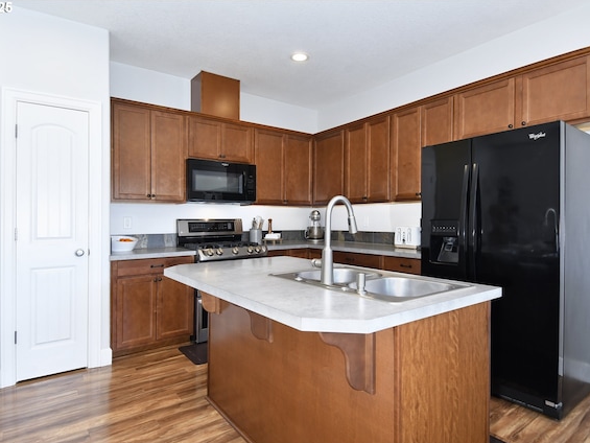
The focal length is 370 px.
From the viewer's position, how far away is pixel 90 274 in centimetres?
293

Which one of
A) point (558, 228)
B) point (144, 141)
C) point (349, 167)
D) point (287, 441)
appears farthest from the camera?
point (349, 167)

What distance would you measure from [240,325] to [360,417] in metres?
0.85

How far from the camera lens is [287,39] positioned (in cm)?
310

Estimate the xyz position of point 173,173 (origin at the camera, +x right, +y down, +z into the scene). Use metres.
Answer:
(-1.22, -0.48, 3.70)

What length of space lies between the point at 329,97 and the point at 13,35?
10.6ft

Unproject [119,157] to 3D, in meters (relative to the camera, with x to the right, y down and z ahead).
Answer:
(-1.61, -0.59, 3.38)

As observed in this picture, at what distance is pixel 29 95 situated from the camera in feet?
8.80

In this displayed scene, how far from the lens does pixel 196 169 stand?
3767 millimetres

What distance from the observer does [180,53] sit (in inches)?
134

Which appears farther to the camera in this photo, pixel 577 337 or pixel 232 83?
pixel 232 83

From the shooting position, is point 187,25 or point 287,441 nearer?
point 287,441

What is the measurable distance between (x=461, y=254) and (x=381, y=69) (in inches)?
86.6

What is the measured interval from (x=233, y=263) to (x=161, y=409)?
3.31 ft

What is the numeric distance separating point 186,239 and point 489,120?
3146 millimetres

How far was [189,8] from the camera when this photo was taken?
2665 millimetres

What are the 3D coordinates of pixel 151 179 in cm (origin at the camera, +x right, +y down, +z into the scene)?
(-139, -41, 356)

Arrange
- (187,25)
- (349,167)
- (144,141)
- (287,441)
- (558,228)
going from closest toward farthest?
(287,441) → (558,228) → (187,25) → (144,141) → (349,167)

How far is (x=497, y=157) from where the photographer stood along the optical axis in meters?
2.37

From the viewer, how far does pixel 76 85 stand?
2.87 m

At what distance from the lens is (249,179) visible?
414 cm

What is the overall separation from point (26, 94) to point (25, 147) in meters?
0.38

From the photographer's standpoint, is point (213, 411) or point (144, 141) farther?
point (144, 141)
